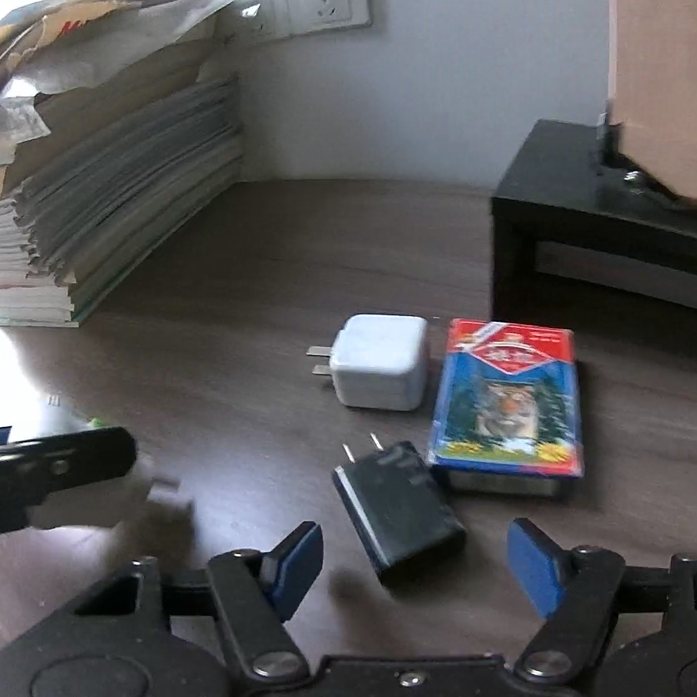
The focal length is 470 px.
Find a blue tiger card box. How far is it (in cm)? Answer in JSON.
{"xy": [508, 399], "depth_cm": 18.9}
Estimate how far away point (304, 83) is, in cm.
36.7
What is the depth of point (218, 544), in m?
0.176
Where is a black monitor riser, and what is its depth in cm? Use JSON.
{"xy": [658, 250], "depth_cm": 18.5}
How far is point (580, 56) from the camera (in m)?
0.272
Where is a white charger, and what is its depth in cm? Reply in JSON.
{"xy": [379, 369], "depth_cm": 19.7}
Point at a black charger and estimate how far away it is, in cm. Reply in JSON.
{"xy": [400, 512], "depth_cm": 15.8}
